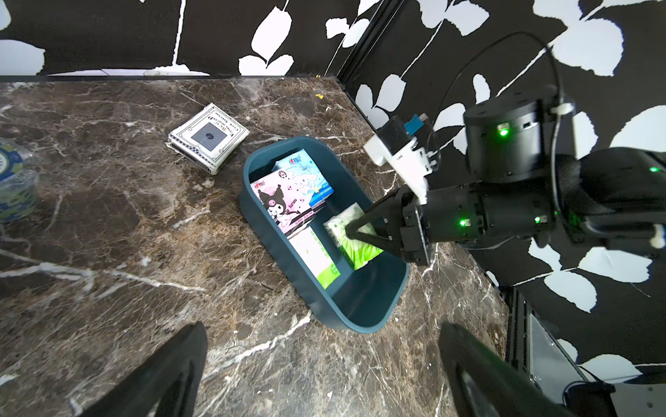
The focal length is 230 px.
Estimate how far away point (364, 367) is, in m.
0.301
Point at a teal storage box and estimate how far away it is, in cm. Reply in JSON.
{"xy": [357, 301], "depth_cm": 33.6}
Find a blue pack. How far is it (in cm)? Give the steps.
Location: (301, 170)
Edge pixels: (286, 157), (320, 201)
Span in the image = √((320 − 286)² + (201 − 157)²) = 56 px
Physical span ≈ 7.4 cm
Distance = focal length × physical span ÷ span in the image = 230 × 7.4 ÷ 56 = 30.4 cm
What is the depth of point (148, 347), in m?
0.204
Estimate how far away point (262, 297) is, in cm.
27.5
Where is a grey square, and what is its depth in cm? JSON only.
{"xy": [209, 136], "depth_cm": 31.5}
